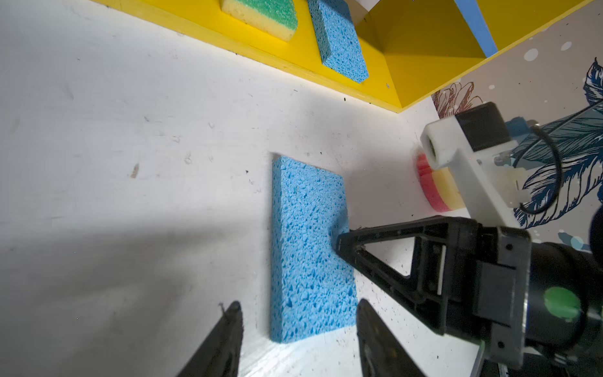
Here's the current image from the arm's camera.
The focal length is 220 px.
Prompt: How far away from the viewer does the blue sponge at [308, 230] sit? Measure in millimetres.
Response: Around 169 mm.

Prompt: does the camera sit more than 200 mm from the spot at [537, 83]
True or false?
Response: True.

Prompt: Which one's further back, the spot at [59, 309] or the spot at [221, 254]?
Response: The spot at [221, 254].

Prompt: How far is the spot at [322, 156] from me, looking through this camera? Measure in millimetres.
Response: Around 227 mm.

Prompt: Report the depth value at the spot at [139, 237]. Measure in millimetres.
Response: Around 113 mm.

Prompt: Seen from the camera, which is farther off, the spot at [556, 347] or the spot at [45, 348]?
Response: The spot at [556, 347].

Prompt: I'm wondering how far the spot at [221, 254] is from the blue sponge at [308, 230]. Measure in millimetres.
Response: Around 64 mm.

